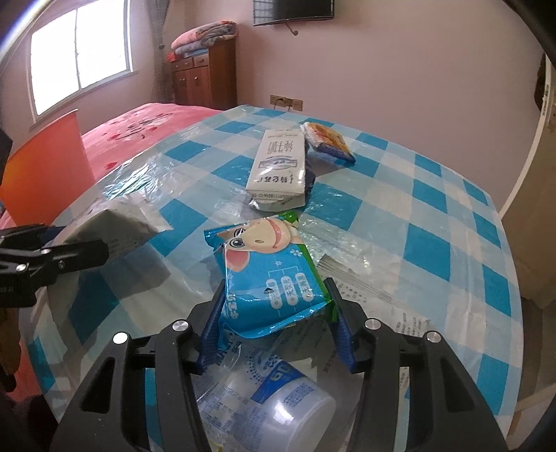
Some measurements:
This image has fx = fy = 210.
Q: Of pixel 430,273 and the blue wipes pack @ 268,278, which one is farther from the camera?
A: Pixel 430,273.
Q: Which is closer to where the photo was taken from, pixel 425,250 or pixel 161,217?
A: Pixel 161,217.
Q: Pixel 192,344 — depth? A rough figure will do. Don't use digits.
A: Sixty-six millimetres.
Q: Estimate the camera's range to pixel 182,75. A rough figure will do. Don't use digits.
A: One thousand seven hundred fourteen millimetres.
Q: Can you tell me whether pixel 341,258 or pixel 310,80 is closer to the camera?
A: Pixel 341,258.
Q: If I drew a straight line from pixel 192,344 to the blue wipes pack @ 268,278, how long would it be? A rough figure will do. Don't use digits.
A: Forty-eight millimetres.
